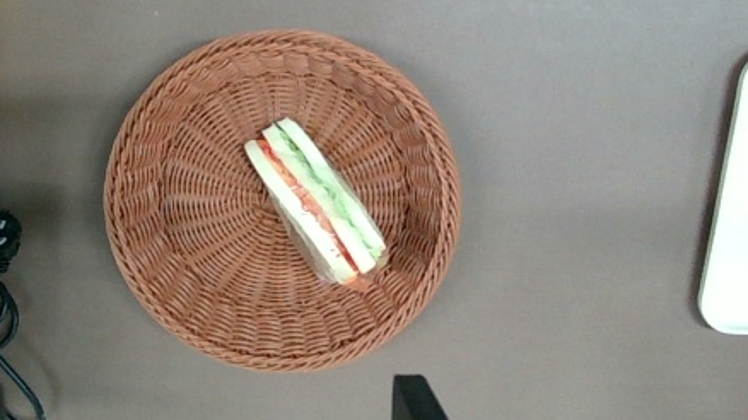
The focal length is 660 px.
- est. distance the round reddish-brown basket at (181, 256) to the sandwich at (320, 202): 0.162 m
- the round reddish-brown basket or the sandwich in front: the sandwich
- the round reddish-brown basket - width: 0.292 m
